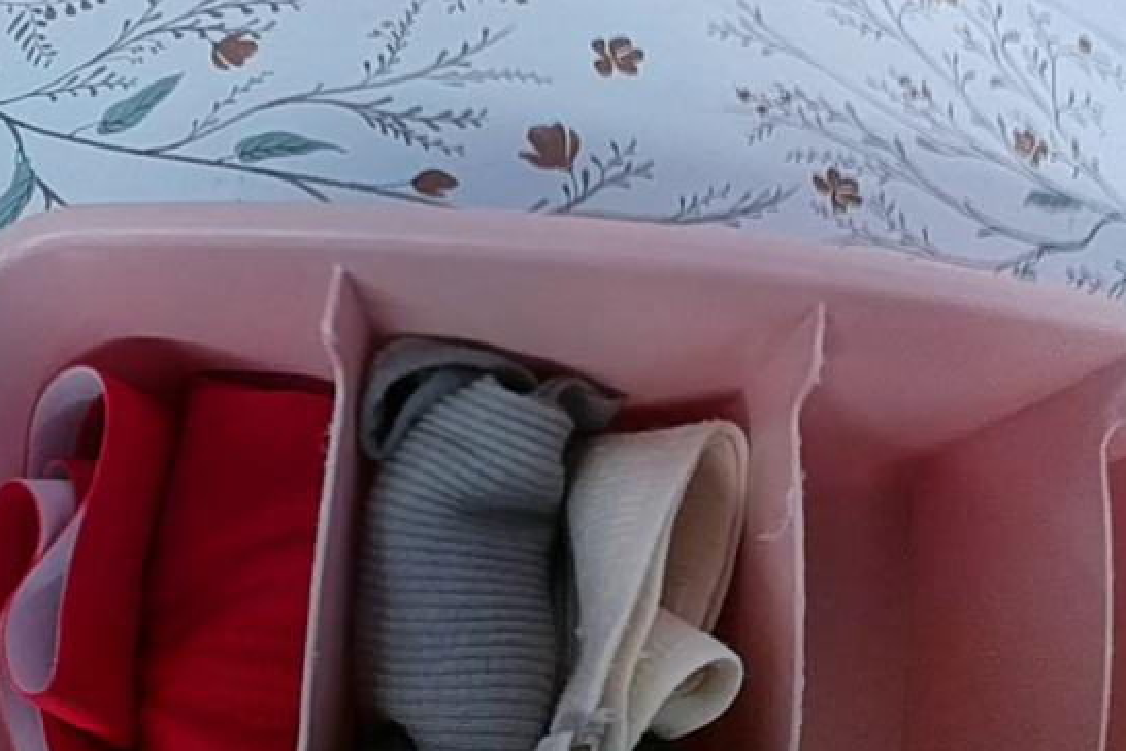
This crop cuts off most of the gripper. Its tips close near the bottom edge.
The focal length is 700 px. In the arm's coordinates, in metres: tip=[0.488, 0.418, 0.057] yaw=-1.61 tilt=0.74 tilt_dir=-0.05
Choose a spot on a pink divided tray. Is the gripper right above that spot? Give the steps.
Pink divided tray: at (943, 619)
Where the gripper would land: (518, 747)
Gap right in the picture ≈ 0.090 m
Gap up in the picture ≈ 0.010 m
Picture right, in the arm's axes = (cos(yaw), sin(yaw)) = (cos(-1.61), sin(-1.61)) = (-0.039, -0.999)
Picture up, in the arm's axes = (-sin(yaw), cos(yaw)) = (0.999, -0.039)
Move = gap right × picture right + gap up × picture up = 0.090 × (-0.039, -0.999) + 0.010 × (0.999, -0.039) = (0.006, -0.090) m
New position = tip + move = (0.488, 0.418) + (0.006, -0.090) = (0.494, 0.328) m
Distance to move = √(0.006² + (-0.090)²) = 0.090 m
Lined up (within 0.02 m)? 0.090 ≥ 0.02, so no
